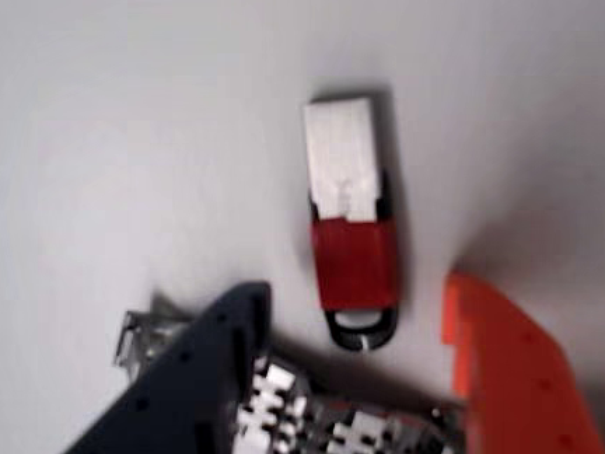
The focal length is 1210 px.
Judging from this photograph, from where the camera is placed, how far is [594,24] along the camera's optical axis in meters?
0.145

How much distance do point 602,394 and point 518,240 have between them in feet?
0.072

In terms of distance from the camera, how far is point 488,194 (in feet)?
0.495

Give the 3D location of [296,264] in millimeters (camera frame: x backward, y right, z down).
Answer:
(-160, -1, 5)

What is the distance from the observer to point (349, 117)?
148mm

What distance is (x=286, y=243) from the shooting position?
15.9 centimetres

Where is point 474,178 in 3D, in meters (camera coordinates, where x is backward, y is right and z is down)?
(-0.151, 0.021, -0.006)

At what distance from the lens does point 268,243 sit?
0.523ft

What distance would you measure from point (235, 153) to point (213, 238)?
0.012 metres

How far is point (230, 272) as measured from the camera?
0.161m

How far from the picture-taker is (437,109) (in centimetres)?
15.0

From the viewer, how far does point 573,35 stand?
0.478 ft

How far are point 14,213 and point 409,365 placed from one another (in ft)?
0.189

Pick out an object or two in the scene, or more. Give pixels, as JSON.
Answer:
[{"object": "silver metal-link watch band", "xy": [335, 440]}]
